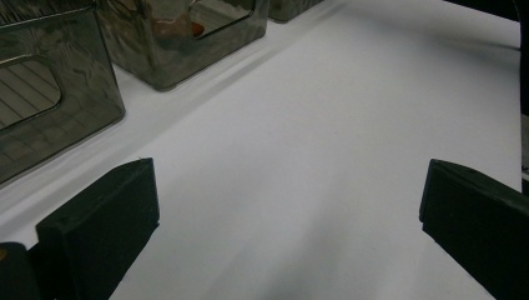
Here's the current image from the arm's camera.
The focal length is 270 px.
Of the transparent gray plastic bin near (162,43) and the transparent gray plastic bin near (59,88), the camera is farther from the transparent gray plastic bin near (162,43).
